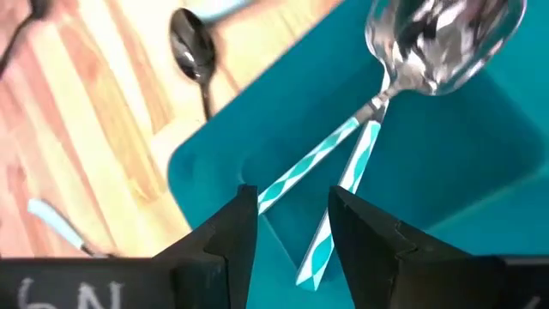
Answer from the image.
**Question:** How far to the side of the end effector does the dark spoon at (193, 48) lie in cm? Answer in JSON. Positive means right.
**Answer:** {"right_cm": -6.9}

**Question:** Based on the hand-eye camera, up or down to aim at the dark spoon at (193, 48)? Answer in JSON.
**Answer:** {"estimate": "up"}

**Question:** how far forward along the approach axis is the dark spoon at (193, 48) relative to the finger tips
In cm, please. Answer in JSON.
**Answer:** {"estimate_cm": 12.4}

